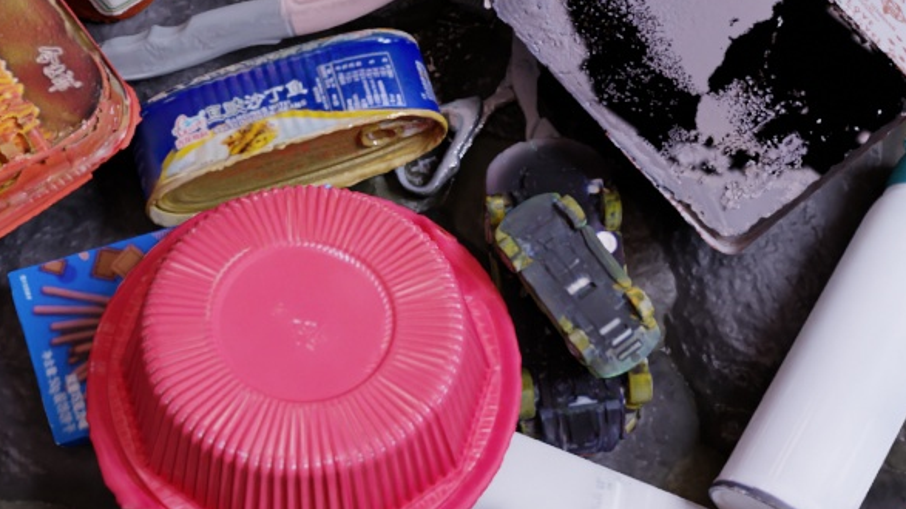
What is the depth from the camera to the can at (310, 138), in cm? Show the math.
Edges: (137, 165), (431, 83)
Physical size parallel to the image plane ~ 14.7 cm
Size in pixels = sqrt((431 - 137)**2 + (165 - 83)**2) = 305 px
Focal length ~ 1420 px
Depth = focal length * physical size / size in pixels = 1420 * 14.7 / 305 = 68.4 cm
